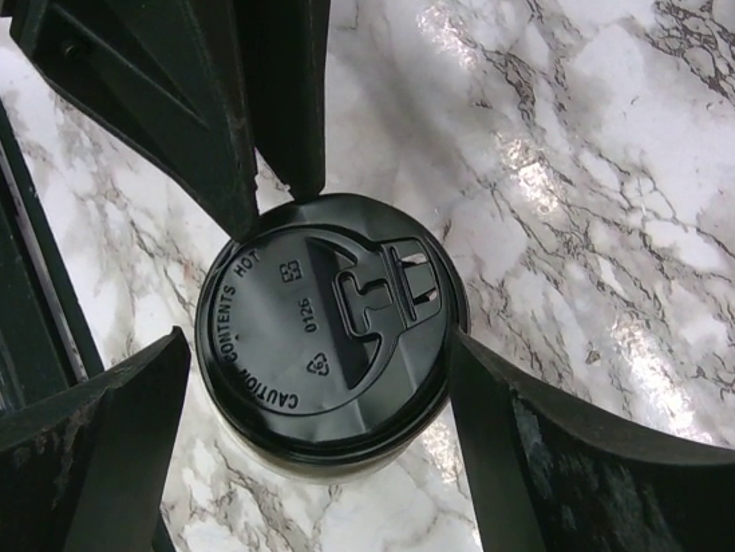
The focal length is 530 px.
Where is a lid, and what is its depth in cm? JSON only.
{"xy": [328, 315], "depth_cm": 15.9}
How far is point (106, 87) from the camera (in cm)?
15.7
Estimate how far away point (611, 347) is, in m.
0.241
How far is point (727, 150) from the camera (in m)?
0.224
